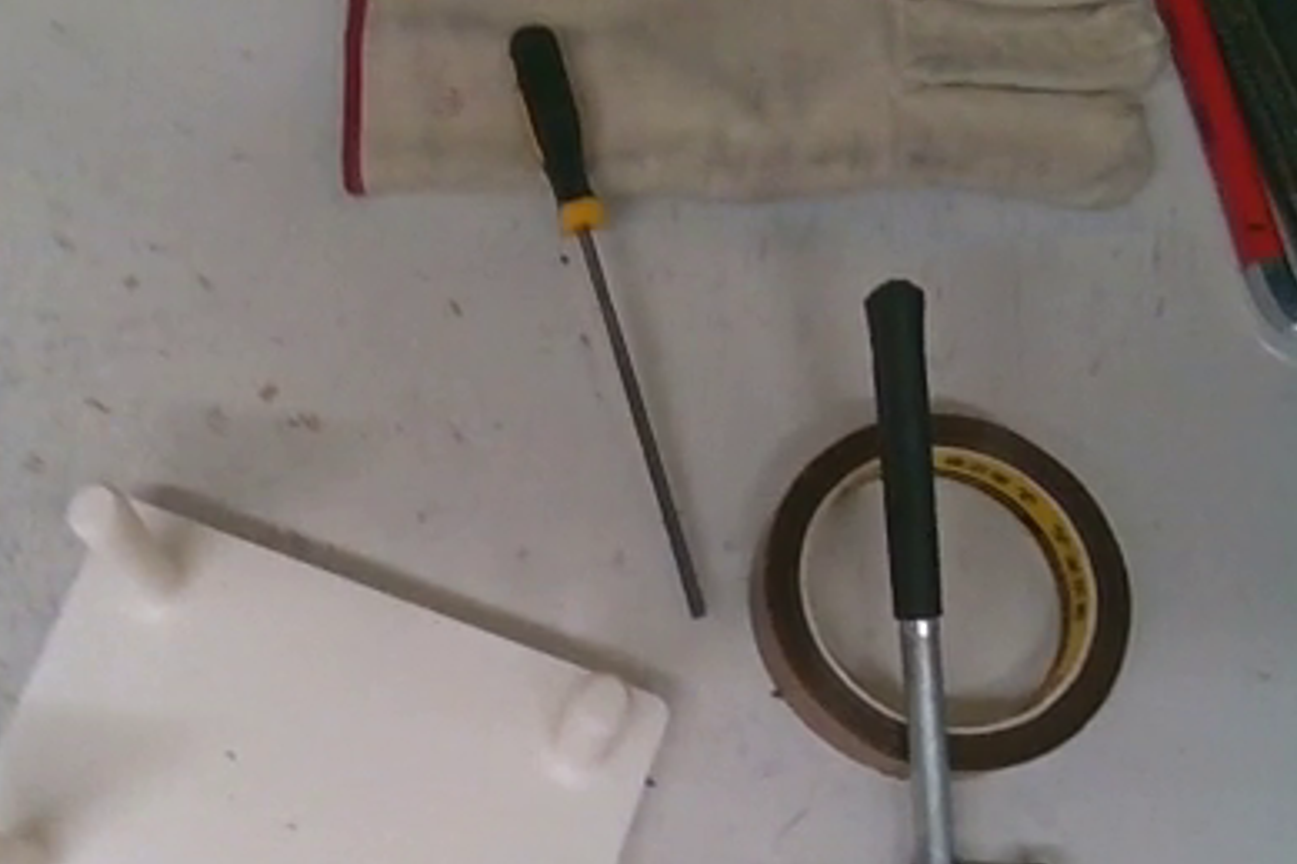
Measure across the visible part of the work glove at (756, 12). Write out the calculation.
Physical size ≈ 24.5 cm
Edges: (350, 5), (1150, 19)
Size in pixels = √((1150 - 350)² + (19 - 5)²) = 800 px
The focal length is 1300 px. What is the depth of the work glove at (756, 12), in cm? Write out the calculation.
Depth = focal length × physical size / size in pixels = 1300 × 24.5 / 800 = 39.8 cm
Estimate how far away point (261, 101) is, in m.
0.395
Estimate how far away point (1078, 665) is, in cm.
34.2
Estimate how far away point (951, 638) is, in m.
0.360
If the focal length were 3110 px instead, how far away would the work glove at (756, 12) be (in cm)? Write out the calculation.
Depth = focal length × physical size / size in pixels = 3110 × 24.5 / 800 = 95.2 cm
